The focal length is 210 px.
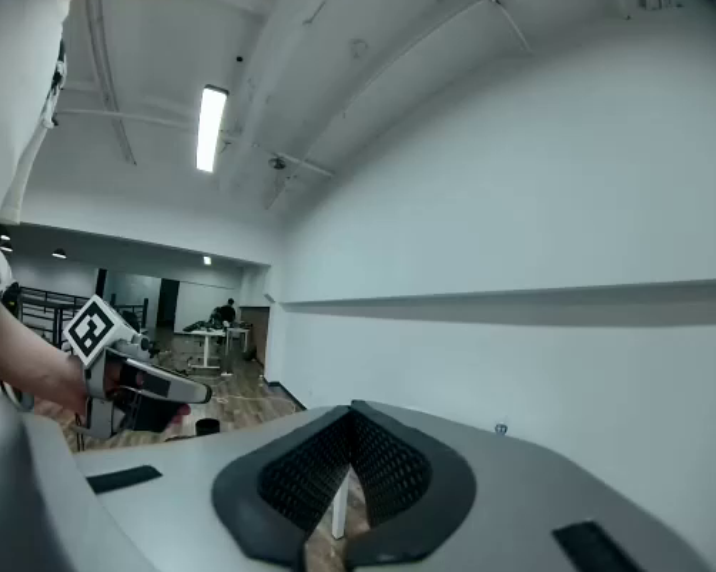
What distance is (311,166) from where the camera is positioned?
2.433 m

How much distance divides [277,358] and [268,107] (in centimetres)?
366.6

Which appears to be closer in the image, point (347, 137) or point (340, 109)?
point (340, 109)

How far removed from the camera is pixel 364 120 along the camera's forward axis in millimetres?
1839

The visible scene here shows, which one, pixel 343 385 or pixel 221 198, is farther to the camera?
pixel 221 198

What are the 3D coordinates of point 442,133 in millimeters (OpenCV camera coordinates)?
(620, -1112, 1356)

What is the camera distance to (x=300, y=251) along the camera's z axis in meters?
3.184

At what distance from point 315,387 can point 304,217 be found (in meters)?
2.492

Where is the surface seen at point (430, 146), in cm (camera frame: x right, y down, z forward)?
(54.0, -104.5, 143.8)

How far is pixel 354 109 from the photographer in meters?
1.704

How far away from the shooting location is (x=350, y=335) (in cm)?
208.8

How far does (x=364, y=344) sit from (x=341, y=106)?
7.560ft

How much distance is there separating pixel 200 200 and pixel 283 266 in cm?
185.3

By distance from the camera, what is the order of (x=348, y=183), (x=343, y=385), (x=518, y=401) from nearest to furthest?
(x=518, y=401) < (x=343, y=385) < (x=348, y=183)

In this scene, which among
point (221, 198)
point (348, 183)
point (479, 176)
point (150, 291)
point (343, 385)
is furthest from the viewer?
point (150, 291)

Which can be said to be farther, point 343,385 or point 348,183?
point 348,183

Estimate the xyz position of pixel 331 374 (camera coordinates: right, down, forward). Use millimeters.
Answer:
(-285, 965, 2232)

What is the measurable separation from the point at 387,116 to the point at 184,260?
16.810 feet

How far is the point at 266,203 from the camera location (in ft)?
12.219

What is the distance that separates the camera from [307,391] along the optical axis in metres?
2.604

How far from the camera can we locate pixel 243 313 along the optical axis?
5.410m

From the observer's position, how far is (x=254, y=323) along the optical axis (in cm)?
547.8

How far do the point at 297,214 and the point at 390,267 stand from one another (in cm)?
263.0
